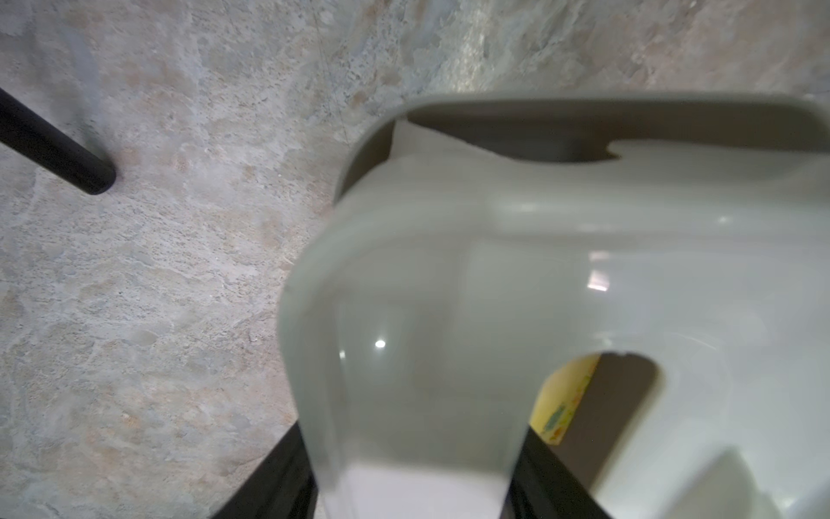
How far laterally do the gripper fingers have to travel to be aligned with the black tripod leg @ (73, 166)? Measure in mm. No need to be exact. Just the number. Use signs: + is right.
-148
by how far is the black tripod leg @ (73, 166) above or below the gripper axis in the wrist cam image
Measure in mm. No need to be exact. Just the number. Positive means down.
-67
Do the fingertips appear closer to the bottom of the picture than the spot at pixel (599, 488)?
no
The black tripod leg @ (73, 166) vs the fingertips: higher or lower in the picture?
higher
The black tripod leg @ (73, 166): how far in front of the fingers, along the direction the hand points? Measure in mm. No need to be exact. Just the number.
71
